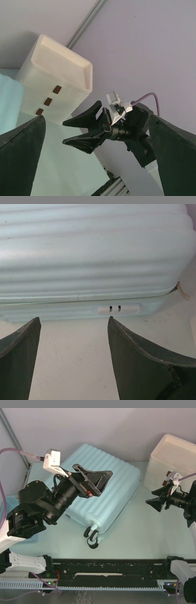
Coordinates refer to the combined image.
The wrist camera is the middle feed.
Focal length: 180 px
Prompt: gripper pushed 30 centimetres where it points... still short of the luggage at (64,257)?
1. No
2. Yes
Response: 1

Prompt: The luggage at (64,257), relative to the gripper: left side or right side?
1. right
2. left
Response: 2

